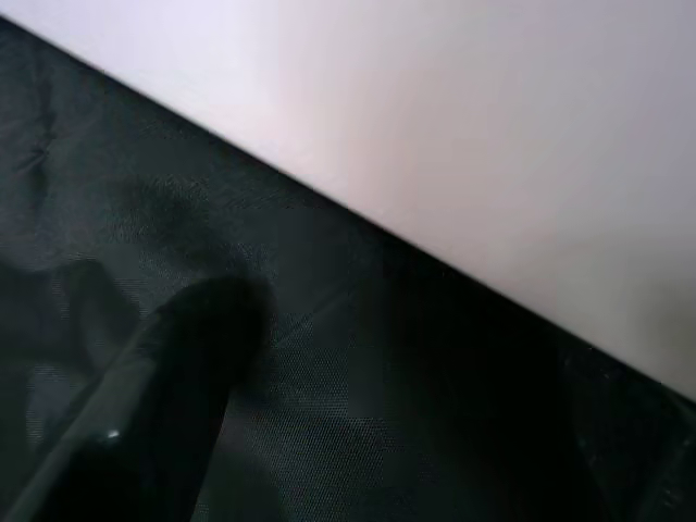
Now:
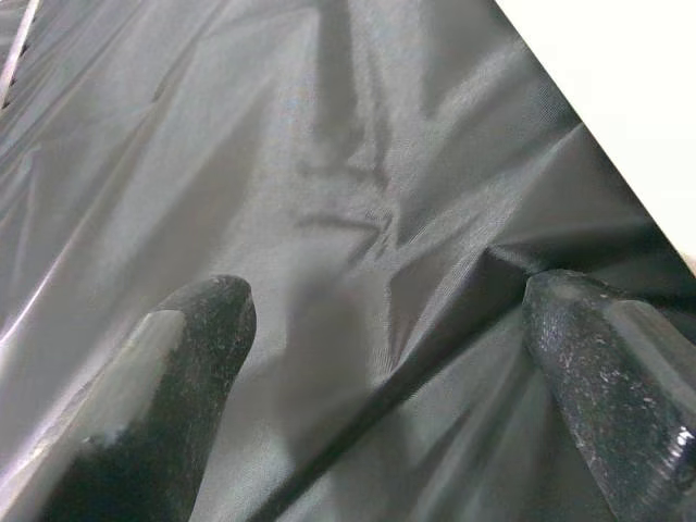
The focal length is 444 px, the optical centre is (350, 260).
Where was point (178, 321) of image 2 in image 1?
on the gripper
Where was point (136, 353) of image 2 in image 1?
on the gripper
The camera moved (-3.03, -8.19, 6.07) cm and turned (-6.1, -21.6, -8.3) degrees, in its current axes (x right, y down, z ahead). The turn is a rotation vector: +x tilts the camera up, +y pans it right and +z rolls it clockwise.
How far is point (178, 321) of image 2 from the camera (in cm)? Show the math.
Same point in image 1: it moves with the camera, so can't triangulate
Depth by eye ~ 7.0 cm
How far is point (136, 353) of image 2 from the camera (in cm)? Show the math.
Same point in image 1: it moves with the camera, so can't triangulate
Depth by eye ~ 6.4 cm
